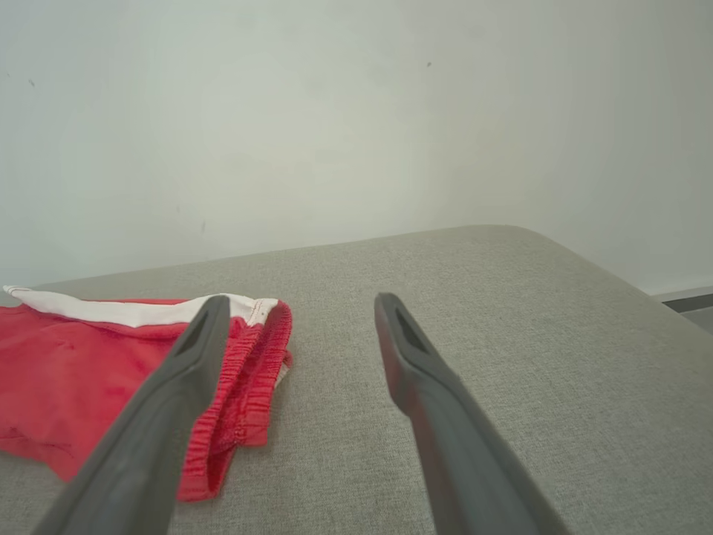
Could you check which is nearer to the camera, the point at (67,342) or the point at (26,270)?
The point at (67,342) is closer.
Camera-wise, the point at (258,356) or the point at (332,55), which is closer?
The point at (258,356) is in front.
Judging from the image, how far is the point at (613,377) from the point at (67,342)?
I'd say 40.4 cm.
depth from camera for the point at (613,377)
25.3 cm from the camera.
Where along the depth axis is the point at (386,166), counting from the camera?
Estimated at 62.6 cm.
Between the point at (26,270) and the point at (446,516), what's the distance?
Roughly 79.2 cm.
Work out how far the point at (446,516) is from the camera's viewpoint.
Close to 6.2 cm.
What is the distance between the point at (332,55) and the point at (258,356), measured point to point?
48.9 cm or so.
